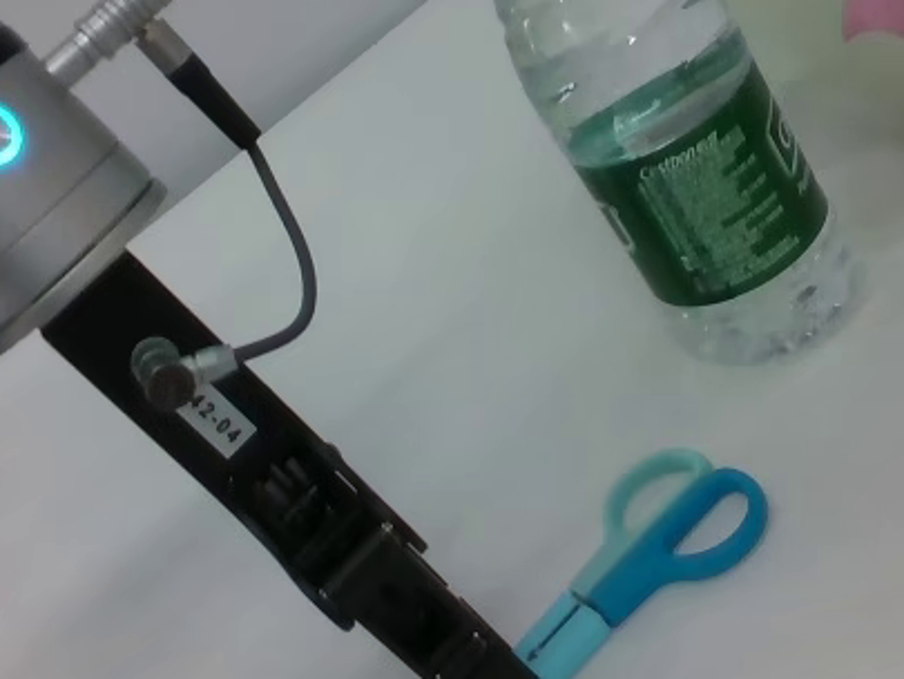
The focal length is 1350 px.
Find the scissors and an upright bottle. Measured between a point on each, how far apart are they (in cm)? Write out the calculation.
Scissors: at (632, 577), depth ≈ 35.5 cm
Upright bottle: at (666, 146), depth ≈ 36.5 cm
Gap in the image plane ≈ 11.4 cm
Depth gap = 36.5 − 35.5 = 1.0 cm
Straight-line distance = √(gap in the image plane² + depth gap²) = √(11.4² + 1.0²) = 11.4 cm
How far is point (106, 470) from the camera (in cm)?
60.2
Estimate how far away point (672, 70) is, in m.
0.358
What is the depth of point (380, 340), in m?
0.557
